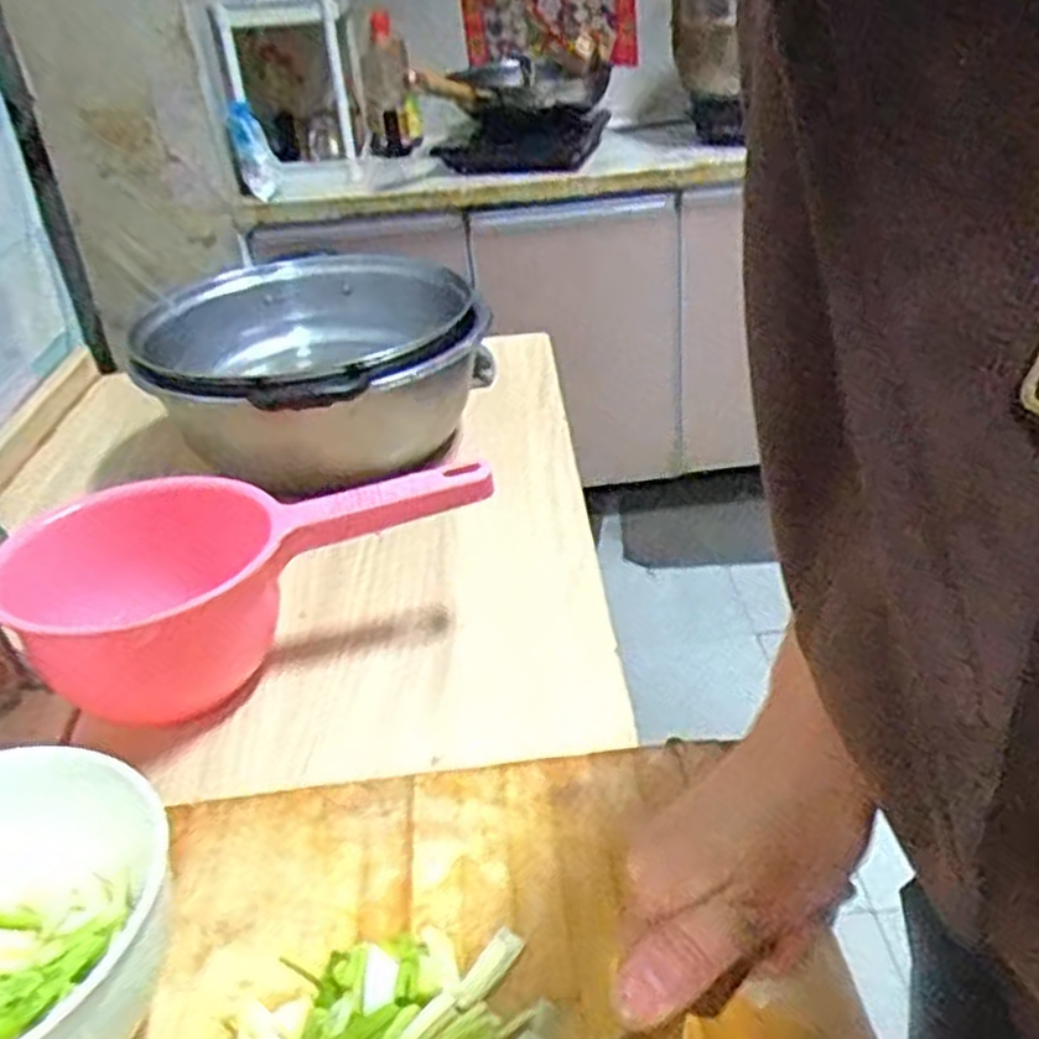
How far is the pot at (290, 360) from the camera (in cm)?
81.3
